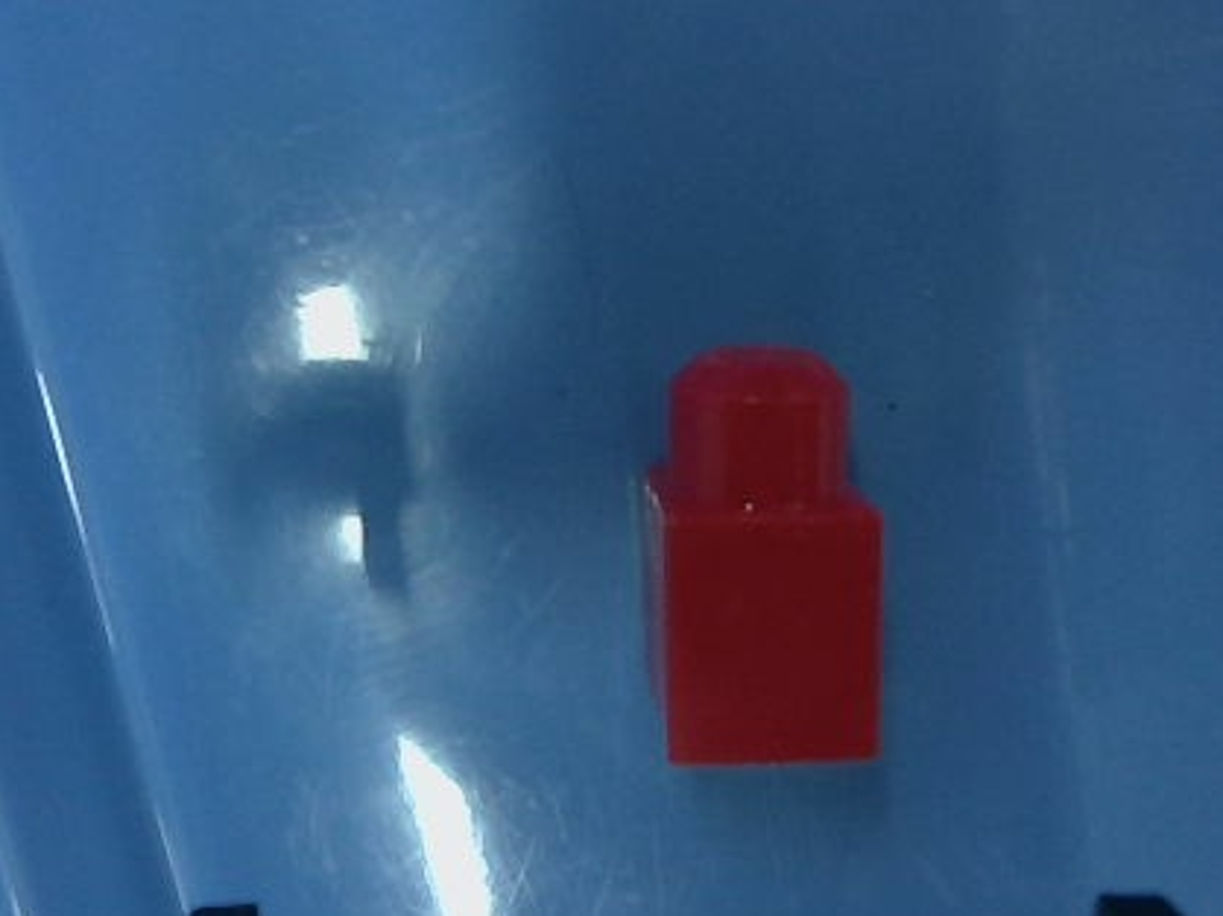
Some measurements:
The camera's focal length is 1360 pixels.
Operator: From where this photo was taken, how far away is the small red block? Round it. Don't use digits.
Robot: nineteen centimetres
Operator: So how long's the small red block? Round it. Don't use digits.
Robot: six centimetres
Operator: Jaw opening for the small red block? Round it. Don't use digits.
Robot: three centimetres
